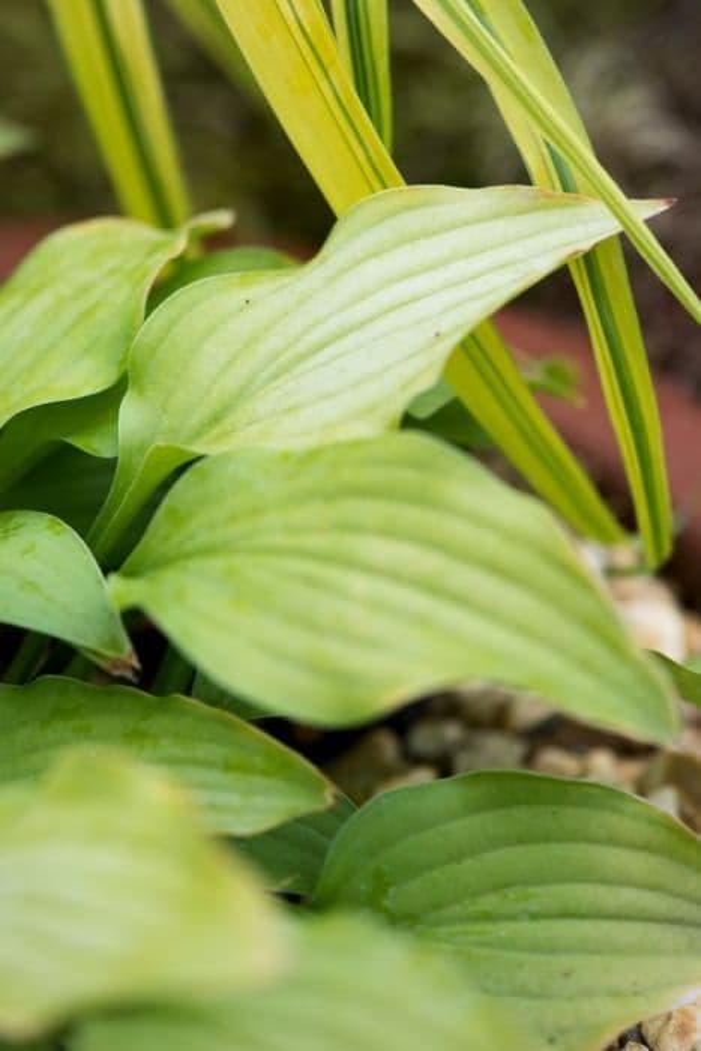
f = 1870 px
Query: Can you see whether the small pebble located at (490, 752) or the drooping leaf located at (382, 586) is farther from the camera?
Result: the small pebble
Query: Find the distance between the hosta leaf located at (335, 331) and the camera.
Result: 35.4 cm
